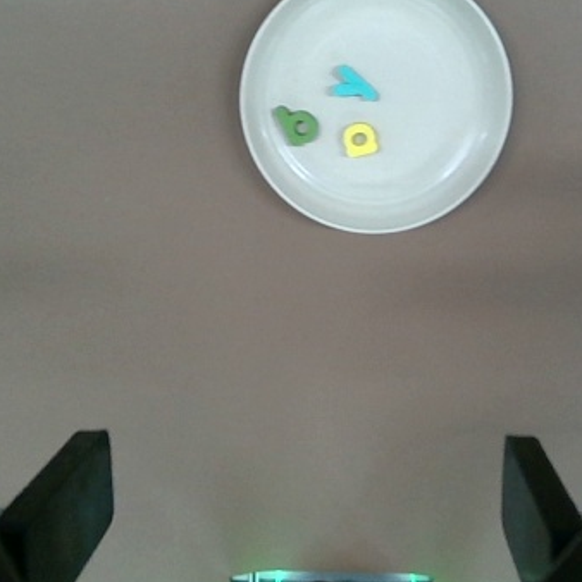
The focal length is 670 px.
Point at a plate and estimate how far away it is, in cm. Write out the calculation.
Location: (377, 92)
Edges: (240, 98), (510, 98)
Apparent size = 510 - 240 = 270 px
Real size ~ 19.7 cm
Distance = focal length * real size / apparent size = 670 * 19.7 / 270 = 48.9 cm
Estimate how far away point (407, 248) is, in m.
0.545
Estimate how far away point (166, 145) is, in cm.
51.4
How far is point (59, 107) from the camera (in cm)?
50.2
